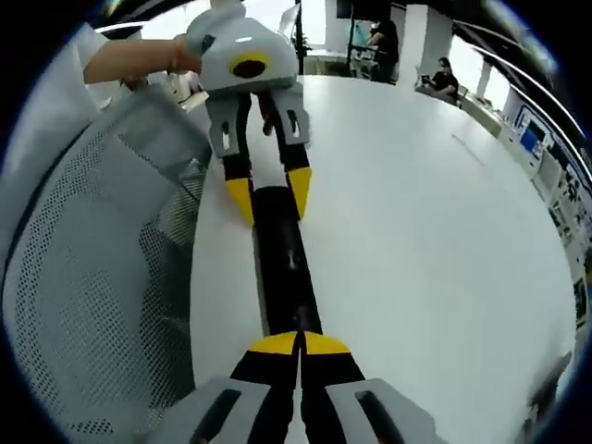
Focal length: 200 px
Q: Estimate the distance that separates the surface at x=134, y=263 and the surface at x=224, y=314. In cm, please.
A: Roughly 12.3 cm.
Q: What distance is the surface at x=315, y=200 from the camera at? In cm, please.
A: That's 20.3 cm.
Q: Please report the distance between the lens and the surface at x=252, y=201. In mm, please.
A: The depth is 181 mm.
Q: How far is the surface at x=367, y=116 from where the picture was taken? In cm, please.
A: Roughly 33.3 cm from the viewpoint.
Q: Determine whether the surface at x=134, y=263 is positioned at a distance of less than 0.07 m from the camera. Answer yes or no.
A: no
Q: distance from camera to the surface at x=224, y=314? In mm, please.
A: About 143 mm from the camera.
